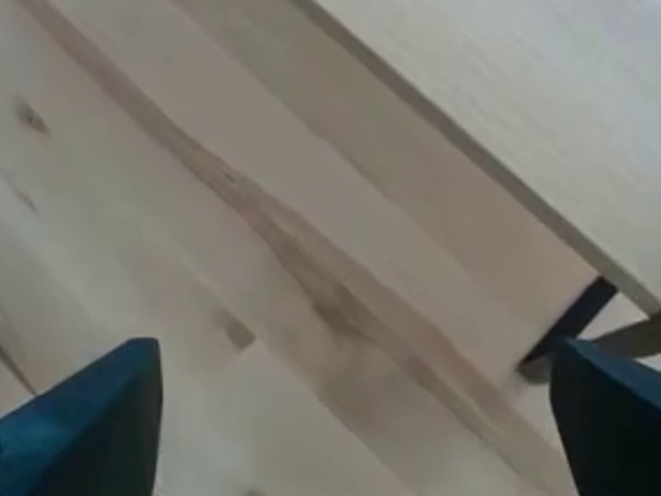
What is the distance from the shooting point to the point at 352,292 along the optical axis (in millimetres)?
340

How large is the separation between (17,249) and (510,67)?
0.24m

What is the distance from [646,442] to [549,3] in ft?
0.52

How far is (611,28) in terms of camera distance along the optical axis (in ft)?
0.69

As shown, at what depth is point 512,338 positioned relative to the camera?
1.101 ft

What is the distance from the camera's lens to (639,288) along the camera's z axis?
19.3 cm

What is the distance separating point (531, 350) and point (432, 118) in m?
0.16

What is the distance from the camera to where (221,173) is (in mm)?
354

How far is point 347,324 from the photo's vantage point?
33.6 centimetres

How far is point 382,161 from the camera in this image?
0.36 meters

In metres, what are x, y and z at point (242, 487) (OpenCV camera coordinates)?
(-0.038, 0.102, 0.317)

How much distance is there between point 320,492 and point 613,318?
0.496 ft

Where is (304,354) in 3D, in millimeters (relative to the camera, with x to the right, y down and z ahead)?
(-12, 47, 332)

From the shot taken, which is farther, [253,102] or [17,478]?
[253,102]

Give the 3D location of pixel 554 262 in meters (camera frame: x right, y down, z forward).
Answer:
(0.102, 0.007, 0.345)

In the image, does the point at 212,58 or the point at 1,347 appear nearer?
the point at 1,347

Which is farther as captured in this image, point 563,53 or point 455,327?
point 455,327

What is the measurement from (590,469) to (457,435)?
0.23 meters

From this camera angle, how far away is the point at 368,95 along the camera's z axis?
1.199ft

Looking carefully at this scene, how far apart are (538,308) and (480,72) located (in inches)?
6.35

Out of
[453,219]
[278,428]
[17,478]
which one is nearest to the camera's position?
[17,478]

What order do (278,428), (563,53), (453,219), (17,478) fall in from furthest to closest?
(453,219) > (278,428) > (563,53) > (17,478)

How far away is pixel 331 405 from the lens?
32.6cm
